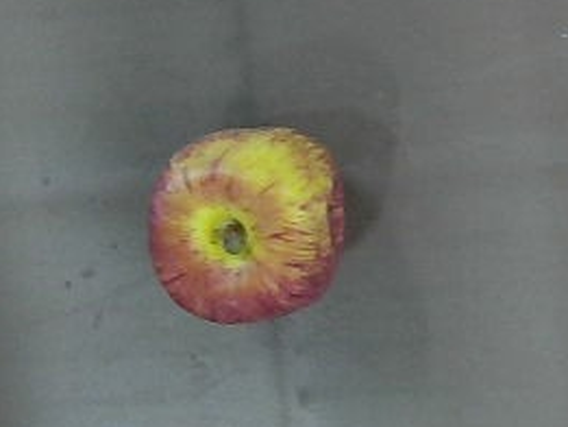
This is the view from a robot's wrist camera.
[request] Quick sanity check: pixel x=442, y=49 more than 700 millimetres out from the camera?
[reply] No.
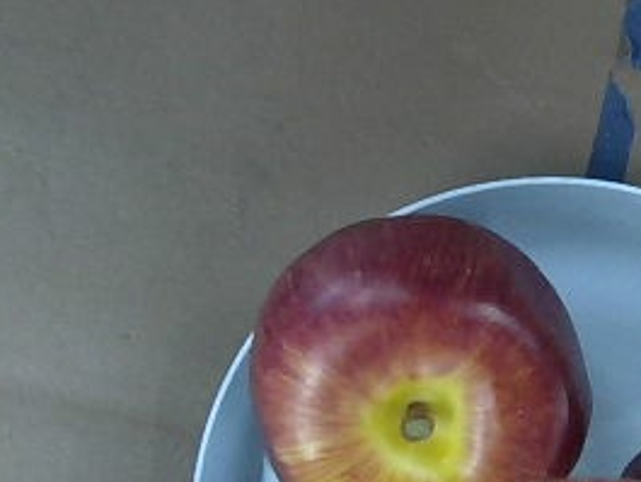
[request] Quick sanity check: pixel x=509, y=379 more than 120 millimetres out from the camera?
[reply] Yes.
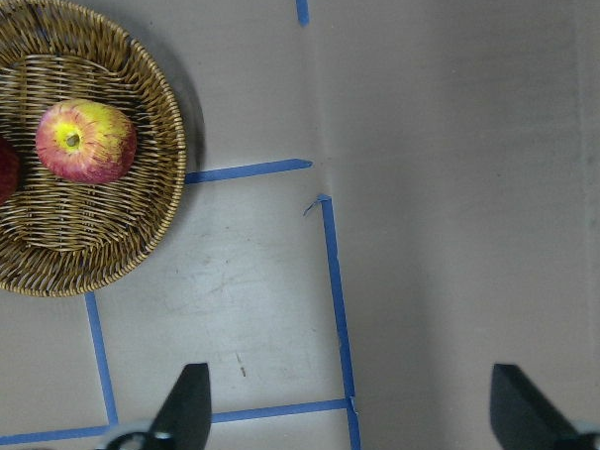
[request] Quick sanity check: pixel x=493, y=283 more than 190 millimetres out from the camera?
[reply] Yes.
